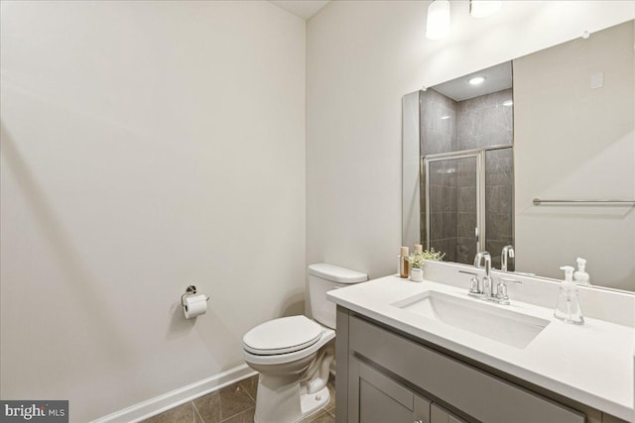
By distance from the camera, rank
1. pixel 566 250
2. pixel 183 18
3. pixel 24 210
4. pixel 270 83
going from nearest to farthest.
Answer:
1. pixel 566 250
2. pixel 24 210
3. pixel 183 18
4. pixel 270 83

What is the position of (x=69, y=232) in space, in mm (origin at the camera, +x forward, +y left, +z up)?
(1402, 1227, -103)

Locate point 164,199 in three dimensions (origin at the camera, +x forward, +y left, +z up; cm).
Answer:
(166, 90, 7)

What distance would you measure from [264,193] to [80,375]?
1.41 m

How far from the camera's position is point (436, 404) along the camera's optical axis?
0.85m

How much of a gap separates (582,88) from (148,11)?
2.09 metres

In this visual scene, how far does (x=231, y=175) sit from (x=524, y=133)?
161cm

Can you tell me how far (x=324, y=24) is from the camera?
6.86 feet

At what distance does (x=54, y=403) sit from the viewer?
1.36 meters

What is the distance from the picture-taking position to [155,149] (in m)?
1.63

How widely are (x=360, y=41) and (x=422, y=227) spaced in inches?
49.6

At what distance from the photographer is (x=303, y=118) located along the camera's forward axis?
229 centimetres

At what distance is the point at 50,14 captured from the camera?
134 centimetres

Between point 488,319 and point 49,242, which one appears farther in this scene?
point 49,242

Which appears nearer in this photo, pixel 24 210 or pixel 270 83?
pixel 24 210

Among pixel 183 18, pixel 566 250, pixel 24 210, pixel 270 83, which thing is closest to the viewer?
pixel 566 250

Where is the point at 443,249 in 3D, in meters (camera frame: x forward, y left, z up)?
(1.42, -0.63, -0.19)

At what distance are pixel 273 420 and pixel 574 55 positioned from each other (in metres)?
2.08

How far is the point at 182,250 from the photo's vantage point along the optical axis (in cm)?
172

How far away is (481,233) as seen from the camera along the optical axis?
127 cm

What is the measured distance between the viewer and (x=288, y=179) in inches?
86.7

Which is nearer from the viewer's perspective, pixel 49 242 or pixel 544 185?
pixel 544 185

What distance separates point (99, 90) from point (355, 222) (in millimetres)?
1597
